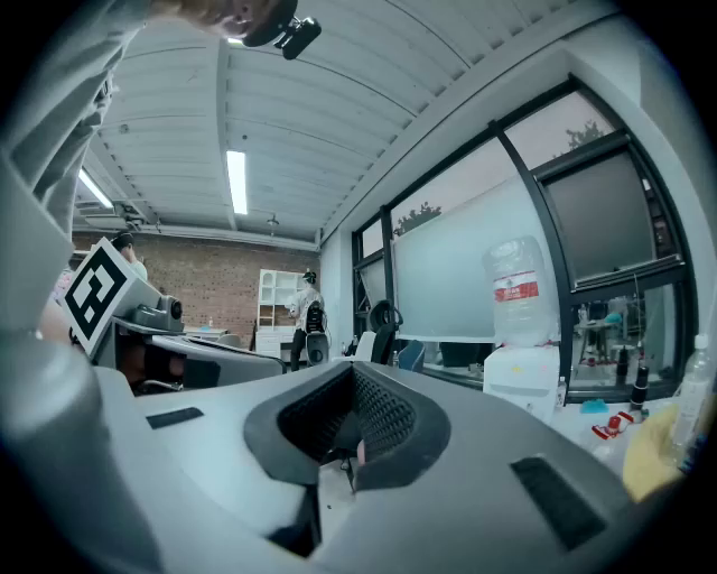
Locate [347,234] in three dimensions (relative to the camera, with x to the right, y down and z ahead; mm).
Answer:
(-157, -925, 3176)

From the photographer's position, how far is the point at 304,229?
349.1cm

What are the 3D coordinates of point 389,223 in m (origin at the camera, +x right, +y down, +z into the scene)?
(0.484, -0.861, 2.349)

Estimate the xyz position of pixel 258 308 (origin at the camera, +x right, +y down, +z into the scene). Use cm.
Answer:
(-187.2, 50.0, 294.9)

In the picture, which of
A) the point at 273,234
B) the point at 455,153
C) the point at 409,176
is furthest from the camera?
the point at 273,234

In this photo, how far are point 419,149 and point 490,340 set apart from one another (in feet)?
6.247

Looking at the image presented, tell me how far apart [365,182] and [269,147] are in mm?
1324

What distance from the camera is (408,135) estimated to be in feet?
4.686

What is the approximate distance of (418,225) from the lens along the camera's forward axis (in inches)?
75.03

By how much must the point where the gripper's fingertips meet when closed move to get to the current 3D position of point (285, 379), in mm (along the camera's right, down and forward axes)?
(-29, -4, -32)

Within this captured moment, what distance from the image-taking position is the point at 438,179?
5.318ft

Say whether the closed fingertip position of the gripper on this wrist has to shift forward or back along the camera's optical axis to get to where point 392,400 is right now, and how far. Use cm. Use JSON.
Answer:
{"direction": "back", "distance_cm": 3.4}

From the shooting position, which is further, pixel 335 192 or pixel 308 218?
pixel 308 218

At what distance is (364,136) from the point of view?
154.2 cm

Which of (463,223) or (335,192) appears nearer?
(463,223)

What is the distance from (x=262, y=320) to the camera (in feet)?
9.626

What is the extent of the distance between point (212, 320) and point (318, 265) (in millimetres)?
2510

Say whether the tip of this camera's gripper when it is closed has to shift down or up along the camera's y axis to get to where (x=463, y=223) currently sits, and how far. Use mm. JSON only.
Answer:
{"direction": "up", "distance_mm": 606}

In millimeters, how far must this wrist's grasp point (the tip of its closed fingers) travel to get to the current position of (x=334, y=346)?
3097

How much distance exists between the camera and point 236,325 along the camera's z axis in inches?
111.47

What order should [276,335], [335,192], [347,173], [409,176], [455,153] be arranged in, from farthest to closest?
[276,335] > [335,192] > [347,173] > [409,176] > [455,153]

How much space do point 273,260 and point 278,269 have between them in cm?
21.9

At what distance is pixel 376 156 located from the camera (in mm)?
1826

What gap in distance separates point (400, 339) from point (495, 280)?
161.1 cm

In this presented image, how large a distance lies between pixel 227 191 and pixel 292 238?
178.3cm

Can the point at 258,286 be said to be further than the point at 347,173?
Yes

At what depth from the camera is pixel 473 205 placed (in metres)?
1.272
